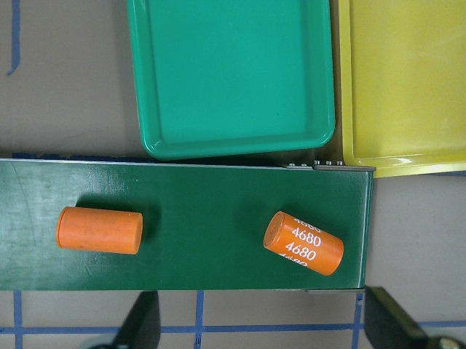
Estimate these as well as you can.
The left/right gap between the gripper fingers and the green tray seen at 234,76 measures 13 mm to the left.
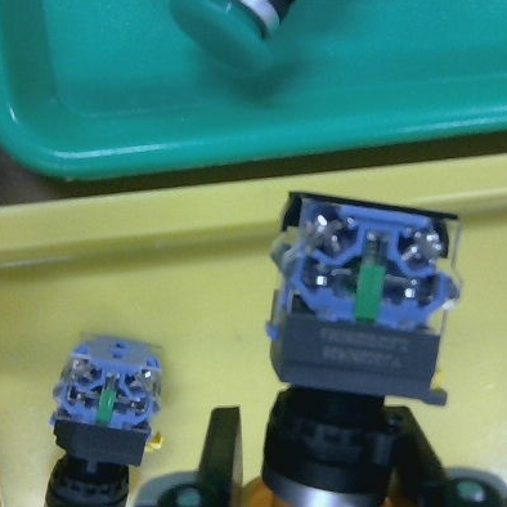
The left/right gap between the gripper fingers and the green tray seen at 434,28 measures 54 mm to the right.
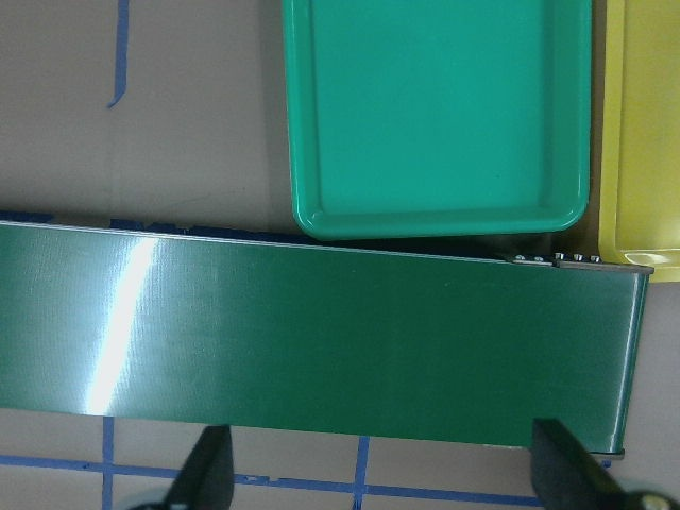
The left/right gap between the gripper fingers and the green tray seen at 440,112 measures 73 mm to the right.
